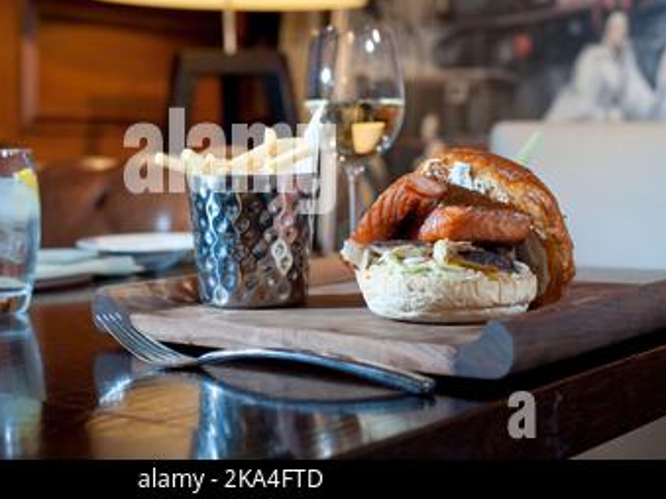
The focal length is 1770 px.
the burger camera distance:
99.9 cm.
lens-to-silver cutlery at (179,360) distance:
98.5 cm.
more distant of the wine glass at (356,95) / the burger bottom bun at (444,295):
The wine glass.
